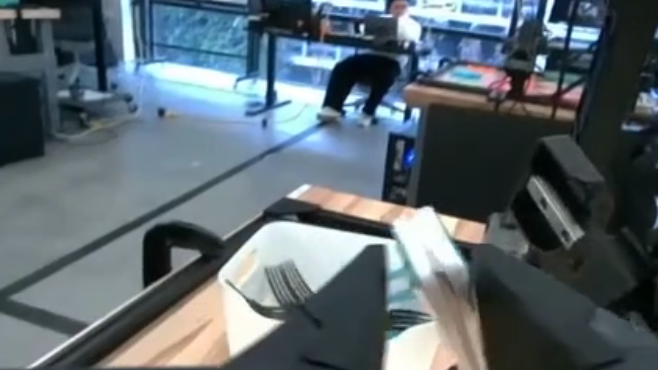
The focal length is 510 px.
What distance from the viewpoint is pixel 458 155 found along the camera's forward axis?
71.04 inches

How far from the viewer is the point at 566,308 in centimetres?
7.1

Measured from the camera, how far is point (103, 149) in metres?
3.427

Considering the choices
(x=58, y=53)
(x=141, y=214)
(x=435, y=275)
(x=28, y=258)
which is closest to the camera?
(x=435, y=275)

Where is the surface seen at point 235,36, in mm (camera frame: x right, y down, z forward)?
(-882, -1422, 4955)

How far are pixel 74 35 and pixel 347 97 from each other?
2.115 m

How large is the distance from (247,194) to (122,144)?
1184 mm

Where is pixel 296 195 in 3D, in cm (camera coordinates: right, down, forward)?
(-5.0, 1.8, 82.5)

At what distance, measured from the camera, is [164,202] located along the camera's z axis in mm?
2739

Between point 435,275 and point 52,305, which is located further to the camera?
point 52,305

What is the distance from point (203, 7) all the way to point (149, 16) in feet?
2.087

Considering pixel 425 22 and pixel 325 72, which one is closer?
pixel 425 22

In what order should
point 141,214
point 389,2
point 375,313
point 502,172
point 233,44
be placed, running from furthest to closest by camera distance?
point 233,44 > point 389,2 > point 141,214 > point 502,172 > point 375,313

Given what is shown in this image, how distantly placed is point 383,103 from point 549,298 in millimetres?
4400

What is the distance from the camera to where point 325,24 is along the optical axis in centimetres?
412.2

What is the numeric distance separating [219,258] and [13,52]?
11.241ft

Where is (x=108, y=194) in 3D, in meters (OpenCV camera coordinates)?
(-1.144, 0.049, 2.790)

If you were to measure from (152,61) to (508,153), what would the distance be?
14.588 ft

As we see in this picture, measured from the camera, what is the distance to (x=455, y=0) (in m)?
4.190

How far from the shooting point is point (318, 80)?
4691 mm

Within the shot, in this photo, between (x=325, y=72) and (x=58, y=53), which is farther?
(x=325, y=72)

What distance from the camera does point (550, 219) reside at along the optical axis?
23.3 cm

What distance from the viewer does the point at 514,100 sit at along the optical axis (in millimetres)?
1793
